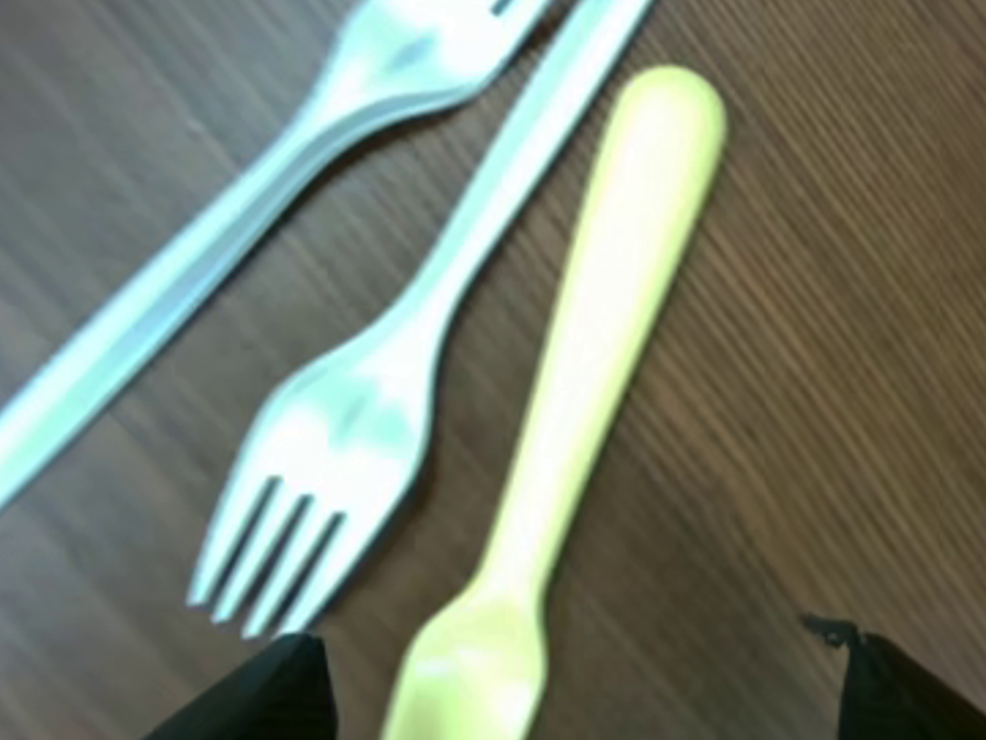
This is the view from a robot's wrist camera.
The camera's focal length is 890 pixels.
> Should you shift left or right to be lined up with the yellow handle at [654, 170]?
Confirmed: right.
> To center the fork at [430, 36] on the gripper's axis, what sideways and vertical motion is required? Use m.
Move 0.030 meters left and 0.054 meters up.
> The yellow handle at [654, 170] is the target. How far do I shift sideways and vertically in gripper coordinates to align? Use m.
Move 0.012 meters right and 0.031 meters up.
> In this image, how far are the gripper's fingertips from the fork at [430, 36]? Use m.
0.124 meters.
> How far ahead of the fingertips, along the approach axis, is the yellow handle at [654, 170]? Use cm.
It's 9.8 centimeters.
